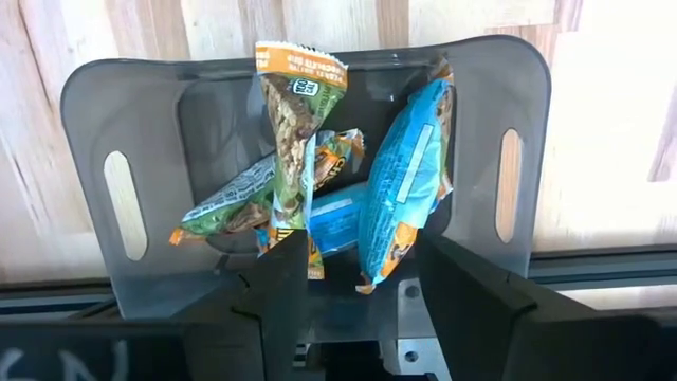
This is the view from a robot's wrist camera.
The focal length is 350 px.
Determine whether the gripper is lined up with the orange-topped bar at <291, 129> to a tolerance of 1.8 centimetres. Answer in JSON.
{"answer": false}
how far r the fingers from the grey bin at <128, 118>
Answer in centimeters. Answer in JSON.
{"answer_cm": 14.1}
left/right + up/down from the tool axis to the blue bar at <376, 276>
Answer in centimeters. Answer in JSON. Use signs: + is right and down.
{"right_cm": 1.0, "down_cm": 4.8}
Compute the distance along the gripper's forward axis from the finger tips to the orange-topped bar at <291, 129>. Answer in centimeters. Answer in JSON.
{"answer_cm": 5.8}
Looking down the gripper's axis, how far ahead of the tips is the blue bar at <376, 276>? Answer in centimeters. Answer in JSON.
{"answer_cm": 5.2}
